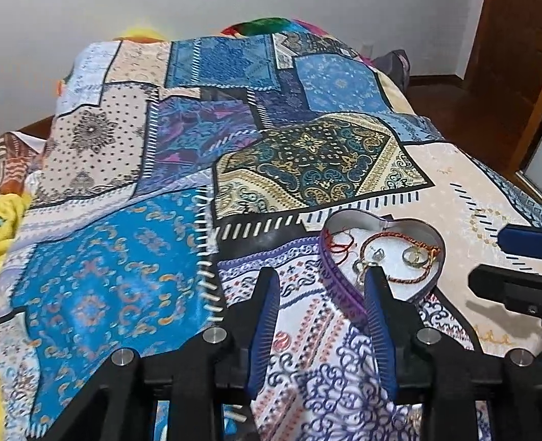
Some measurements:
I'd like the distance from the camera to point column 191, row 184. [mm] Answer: approx. 352 millimeters
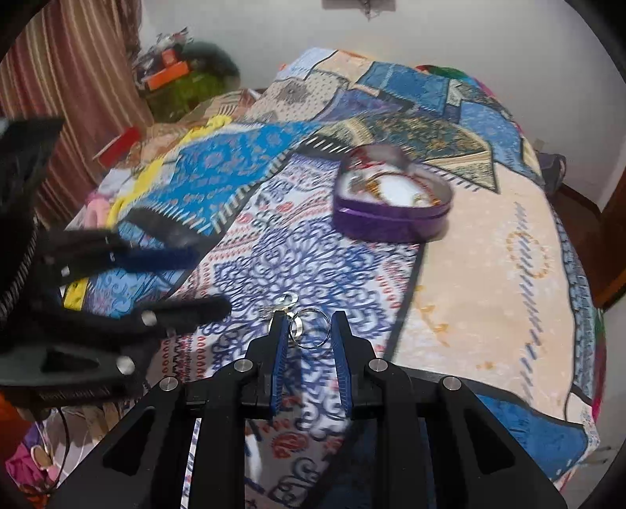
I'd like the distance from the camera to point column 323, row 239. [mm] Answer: approx. 181 millimeters
